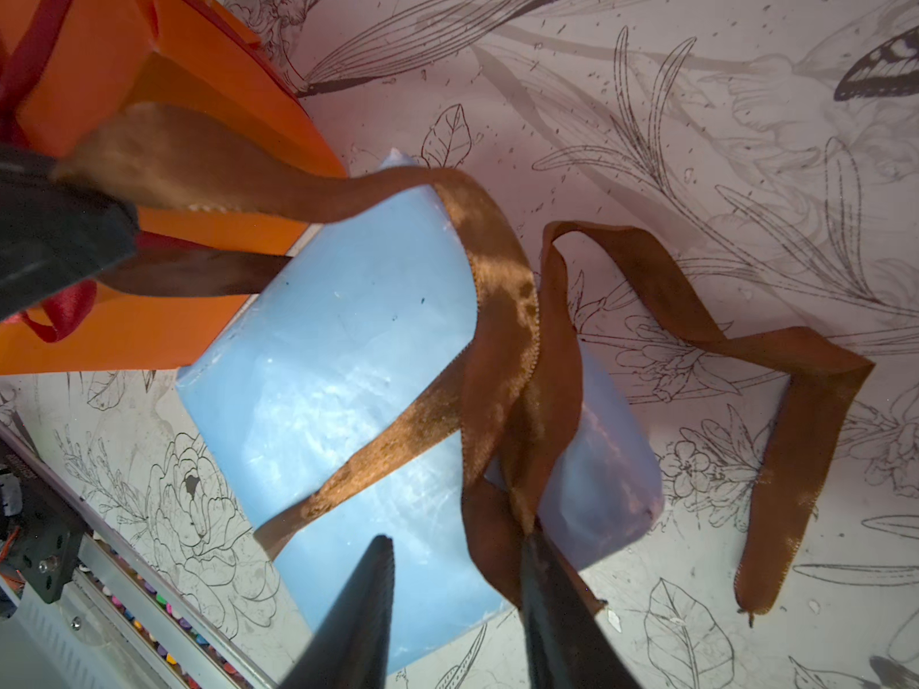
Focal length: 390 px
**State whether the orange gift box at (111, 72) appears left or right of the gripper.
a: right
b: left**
b

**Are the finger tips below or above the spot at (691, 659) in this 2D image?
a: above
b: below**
a

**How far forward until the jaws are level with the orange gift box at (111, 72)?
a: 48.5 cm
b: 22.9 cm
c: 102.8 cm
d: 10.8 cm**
d

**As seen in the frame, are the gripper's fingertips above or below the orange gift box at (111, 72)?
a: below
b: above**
a

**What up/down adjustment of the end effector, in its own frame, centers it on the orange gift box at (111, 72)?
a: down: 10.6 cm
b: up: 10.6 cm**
b

